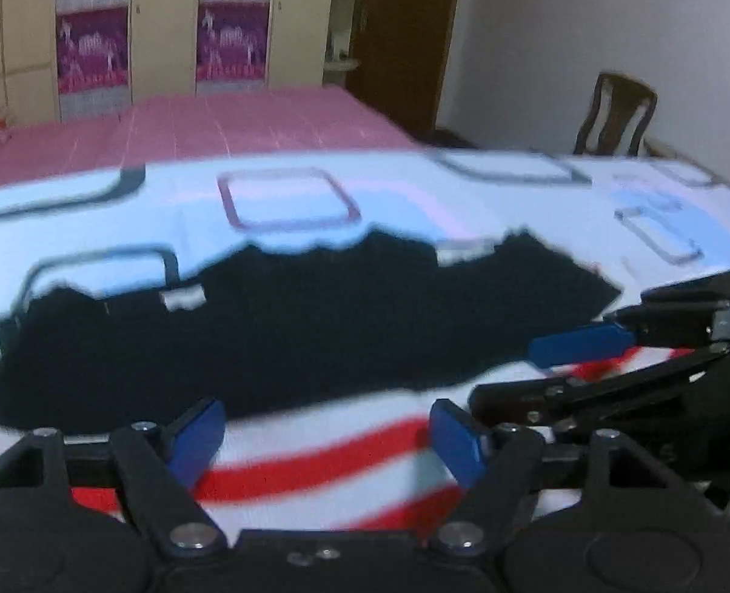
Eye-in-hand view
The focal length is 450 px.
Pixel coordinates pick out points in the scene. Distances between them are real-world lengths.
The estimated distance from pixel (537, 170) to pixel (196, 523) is 590 millimetres.
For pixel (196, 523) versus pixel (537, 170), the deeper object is pixel (537, 170).
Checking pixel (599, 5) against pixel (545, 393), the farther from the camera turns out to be pixel (599, 5).
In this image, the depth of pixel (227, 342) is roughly 212 millimetres.
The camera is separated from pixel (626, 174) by 643 millimetres.
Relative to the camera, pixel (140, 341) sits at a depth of 194 millimetres.
